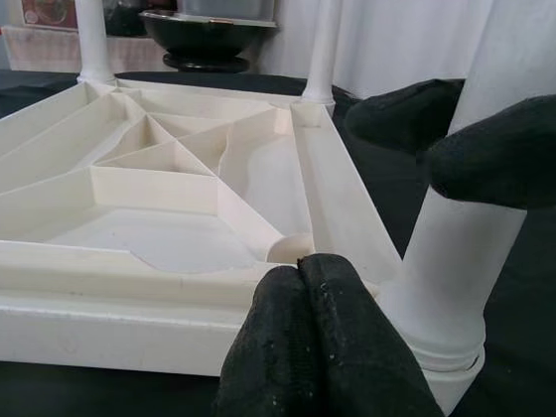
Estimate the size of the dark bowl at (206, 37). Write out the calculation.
True span: about 22.9 cm
Opposite edges: (147, 30), (250, 43)
Span in the image = sqrt((250 - 147)^2 + (43 - 30)^2) = 104 px
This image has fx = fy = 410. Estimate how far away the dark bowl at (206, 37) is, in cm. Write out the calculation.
Distance = focal length * true span / span in the image = 410 * 22.9 / 104 = 90.3 cm
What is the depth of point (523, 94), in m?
0.120
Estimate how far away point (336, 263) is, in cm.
8.4
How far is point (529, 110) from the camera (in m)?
0.099
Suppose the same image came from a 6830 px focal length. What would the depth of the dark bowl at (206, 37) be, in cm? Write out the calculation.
Distance = focal length * true span / span in the image = 6830 * 22.9 / 104 = 1503.9 cm
